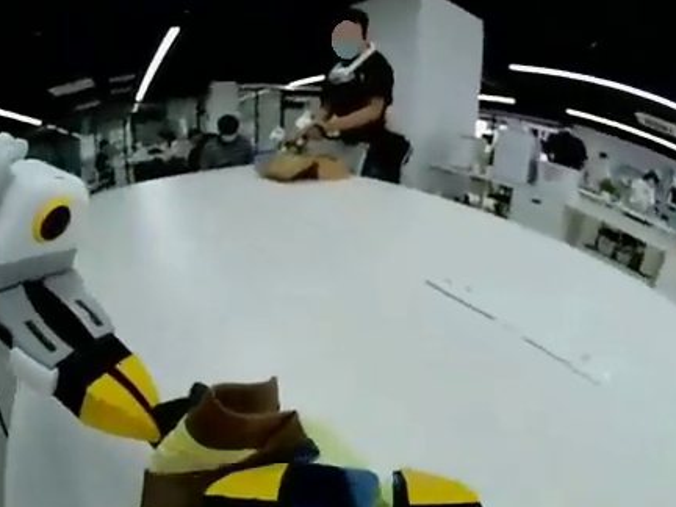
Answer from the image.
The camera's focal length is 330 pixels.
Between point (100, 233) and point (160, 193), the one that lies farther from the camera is point (160, 193).
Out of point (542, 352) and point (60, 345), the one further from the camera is point (542, 352).
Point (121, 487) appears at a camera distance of 6.0 inches.
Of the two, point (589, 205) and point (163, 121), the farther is point (163, 121).
